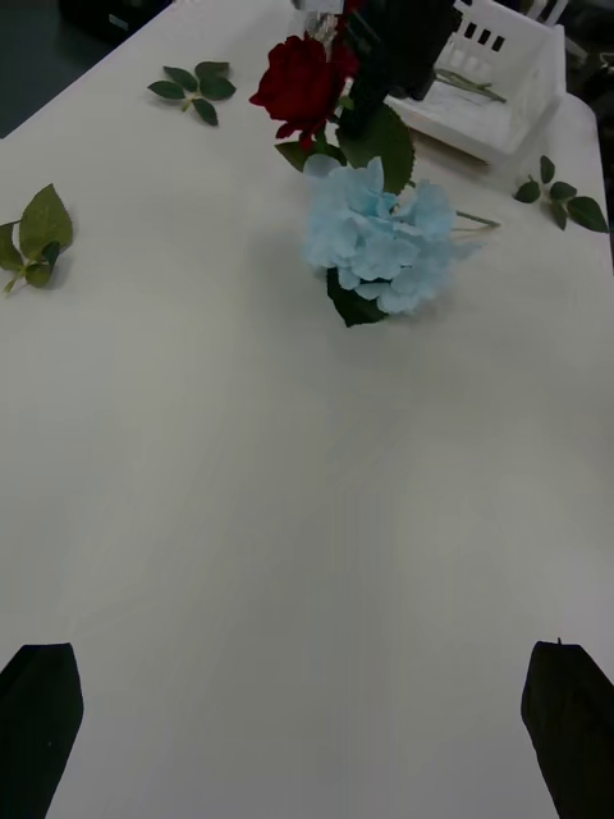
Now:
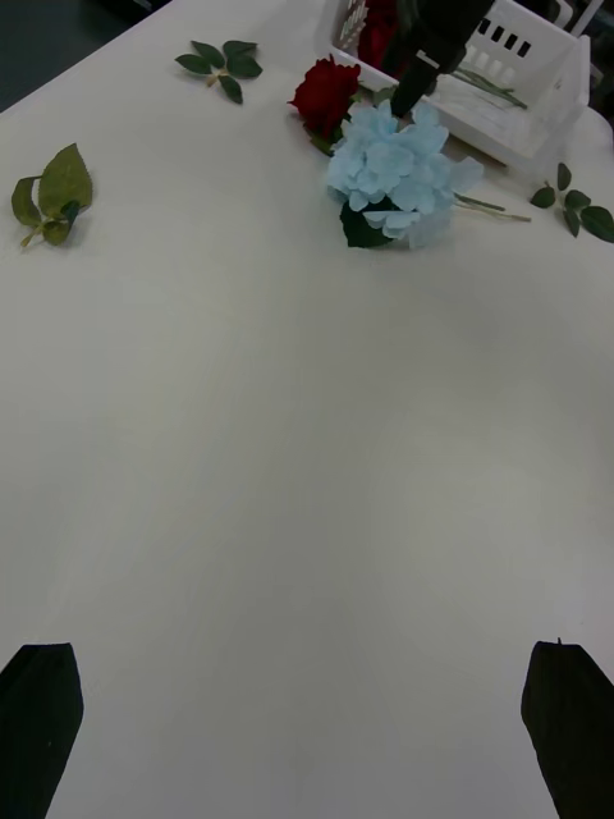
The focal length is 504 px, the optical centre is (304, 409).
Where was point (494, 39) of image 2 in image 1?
[467, 35]
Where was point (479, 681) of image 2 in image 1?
[486, 695]
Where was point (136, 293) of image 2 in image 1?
[121, 329]
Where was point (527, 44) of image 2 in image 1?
[501, 38]
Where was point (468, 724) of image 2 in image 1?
[478, 740]
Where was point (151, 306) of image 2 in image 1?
[137, 340]
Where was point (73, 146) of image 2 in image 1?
[50, 187]
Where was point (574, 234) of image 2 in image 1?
[562, 227]
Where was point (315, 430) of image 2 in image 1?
[307, 452]
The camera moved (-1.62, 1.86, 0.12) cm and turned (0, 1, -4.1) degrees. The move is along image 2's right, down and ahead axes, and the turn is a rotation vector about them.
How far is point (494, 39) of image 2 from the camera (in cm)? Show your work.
In image 1: (467, 35)
Lens distortion: too large to triangulate
Depth ≈ 82.2 cm
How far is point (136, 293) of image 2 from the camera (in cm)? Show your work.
In image 1: (121, 329)
Lens distortion: small
Without the rotation = (121, 329) rotated by (0, -1, 4.1) degrees = (117, 315)
Parallax in y = 315 - 293 = 22 px
Pixels from centre = 315 - 409 = -94 px
Depth = (focal length * move down - pixels from centre * move ahead) / parallax = (504 * 1.86 - (-94) * 0.12) / 22 = (937.44 - (-11.28)) / 22 = 948.72 / 22 = 43.1 cm
